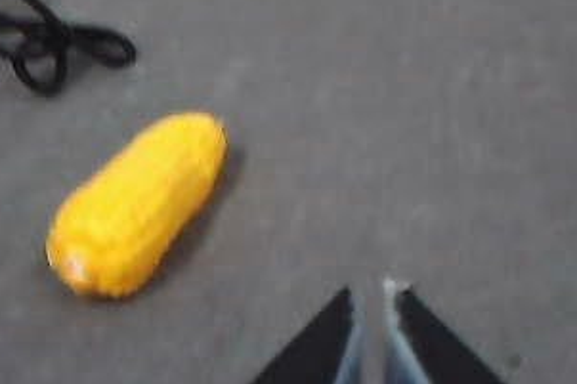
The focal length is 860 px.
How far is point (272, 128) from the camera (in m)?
0.500
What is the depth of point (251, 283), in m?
0.371
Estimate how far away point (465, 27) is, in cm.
61.2
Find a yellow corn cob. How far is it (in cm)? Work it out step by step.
Location: (113, 230)
Opposite edges: (100, 171), (179, 229)
Size in the image = sqrt((179 - 100)^2 + (229 - 171)^2) = 98 px
Physical size: about 4.3 cm
Depth = focal length * physical size / size in the image = 860 * 4.3 / 98 = 37.7 cm
